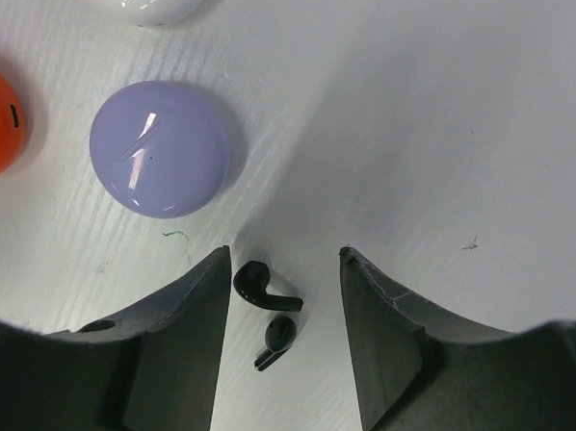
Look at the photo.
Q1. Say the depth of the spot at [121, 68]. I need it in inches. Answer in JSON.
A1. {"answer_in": 5.4}

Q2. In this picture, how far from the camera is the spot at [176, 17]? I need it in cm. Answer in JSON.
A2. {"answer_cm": 12.1}

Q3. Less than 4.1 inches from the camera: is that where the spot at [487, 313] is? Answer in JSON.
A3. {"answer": false}

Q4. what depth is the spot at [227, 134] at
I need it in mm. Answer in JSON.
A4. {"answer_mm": 145}

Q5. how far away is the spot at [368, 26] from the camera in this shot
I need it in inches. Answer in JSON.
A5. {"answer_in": 5.2}

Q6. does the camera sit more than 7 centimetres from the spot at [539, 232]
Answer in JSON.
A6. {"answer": true}

